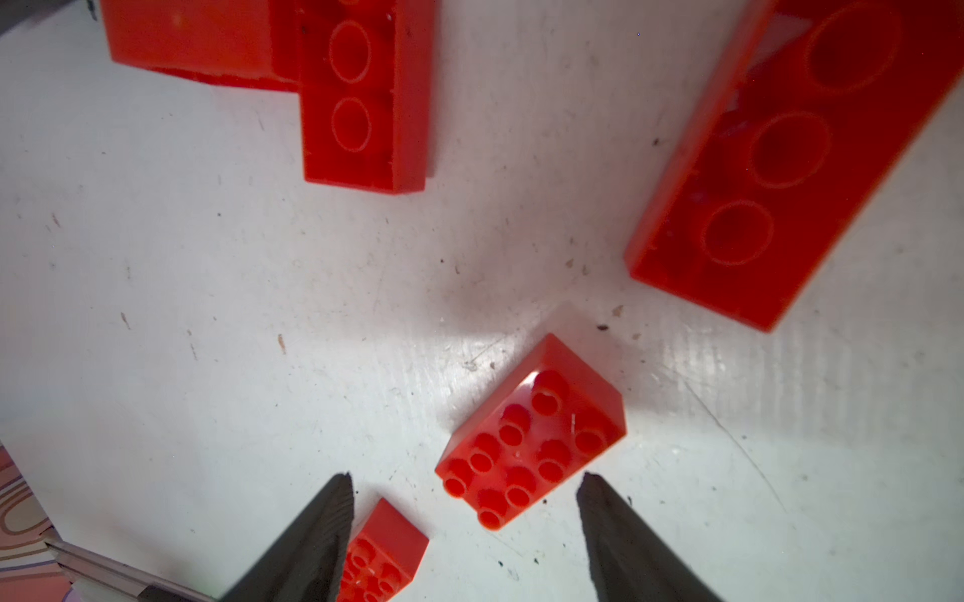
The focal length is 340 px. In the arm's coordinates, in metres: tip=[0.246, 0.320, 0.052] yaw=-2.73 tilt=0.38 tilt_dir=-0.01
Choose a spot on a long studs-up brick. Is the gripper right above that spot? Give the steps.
Long studs-up brick: pixel (532, 444)
Going straight down, the gripper lands at: (492, 442)
Gap right in the image ≈ 0.014 m
Gap up in the image ≈ 0.002 m
Image right, in the arm's axes = (cos(yaw), sin(yaw)) = (cos(-2.73), sin(-2.73)) = (-0.916, -0.400)
Image up, in the arm's axes = (-sin(yaw), cos(yaw)) = (0.400, -0.916)
Move = gap right × image right + gap up × image up = 0.014 × (-0.916, -0.400) + 0.002 × (0.400, -0.916) = (-0.012, -0.007) m
Goal = tip + move = (0.246, 0.320) + (-0.012, -0.007) = (0.234, 0.313) m
Distance to move = √((-0.012)² + (-0.007)²) = 0.014 m
Lined up (within 0.02 m)? 0.014 < 0.02, so yes
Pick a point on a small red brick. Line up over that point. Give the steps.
Small red brick: pixel (385, 548)
Going straight down, the gripper lands at: (492, 442)
Gap right in the image ≈ -0.051 m
Gap up in the image ≈ -0.074 m
Image right, in the arm's axes = (cos(yaw), sin(yaw)) = (cos(-2.73), sin(-2.73)) = (-0.916, -0.400)
Image up, in the arm's axes = (-sin(yaw), cos(yaw)) = (0.400, -0.916)
Move = gap right × image right + gap up × image up = -0.051 × (-0.916, -0.400) + (-0.074) × (0.400, -0.916) = (0.017, 0.088) m
Goal = tip + move = (0.246, 0.320) + (0.017, 0.088) = (0.263, 0.408) m
Distance to move = √(0.017² + 0.088²) = 0.090 m
Already lined up (within 0.02 m)? 0.090 ≥ 0.02, so no
